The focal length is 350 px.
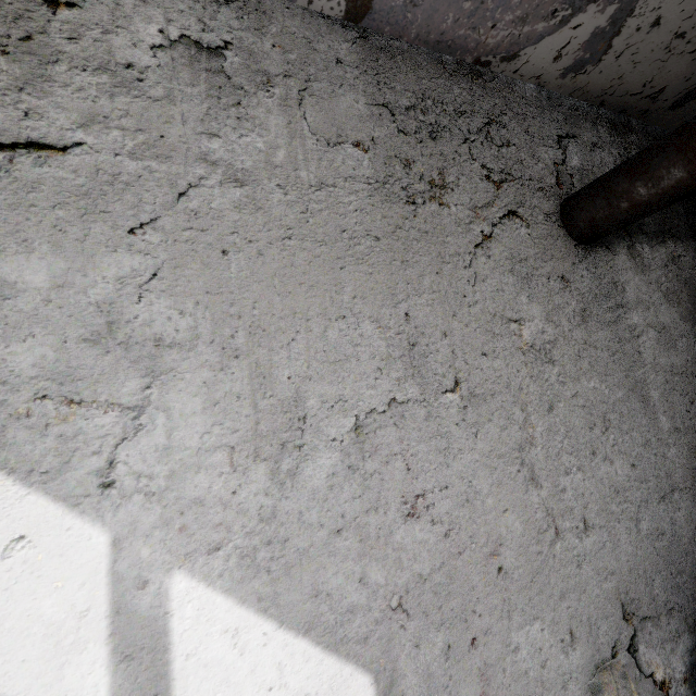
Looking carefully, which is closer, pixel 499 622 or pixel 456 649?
pixel 456 649

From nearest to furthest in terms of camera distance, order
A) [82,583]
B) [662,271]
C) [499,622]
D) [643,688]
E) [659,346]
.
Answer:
[82,583]
[499,622]
[643,688]
[659,346]
[662,271]

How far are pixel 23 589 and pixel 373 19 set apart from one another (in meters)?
4.82

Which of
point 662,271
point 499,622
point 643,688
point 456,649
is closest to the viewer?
point 456,649

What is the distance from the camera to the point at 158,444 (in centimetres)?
199

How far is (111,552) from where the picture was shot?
1.81m

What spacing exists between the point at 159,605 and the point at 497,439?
2.53 m

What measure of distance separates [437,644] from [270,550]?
4.43 ft

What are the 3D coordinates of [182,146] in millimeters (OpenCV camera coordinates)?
(-1139, -1386, 2391)

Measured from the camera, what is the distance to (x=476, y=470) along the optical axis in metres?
2.74

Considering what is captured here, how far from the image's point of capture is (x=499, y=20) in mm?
3357

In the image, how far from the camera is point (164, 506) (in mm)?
1938

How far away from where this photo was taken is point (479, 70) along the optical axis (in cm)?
379

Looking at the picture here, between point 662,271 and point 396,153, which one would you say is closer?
point 396,153

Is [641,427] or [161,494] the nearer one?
[161,494]

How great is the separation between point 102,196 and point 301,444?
1.98m

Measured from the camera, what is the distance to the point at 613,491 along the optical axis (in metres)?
3.25

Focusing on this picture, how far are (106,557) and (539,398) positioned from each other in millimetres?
3330

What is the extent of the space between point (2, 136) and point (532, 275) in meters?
4.10

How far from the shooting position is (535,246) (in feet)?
11.6

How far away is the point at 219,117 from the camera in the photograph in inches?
99.8

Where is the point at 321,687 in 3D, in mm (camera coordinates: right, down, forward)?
(-156, 1991, 2039)

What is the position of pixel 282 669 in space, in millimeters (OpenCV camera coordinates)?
(-376, 1834, 1986)
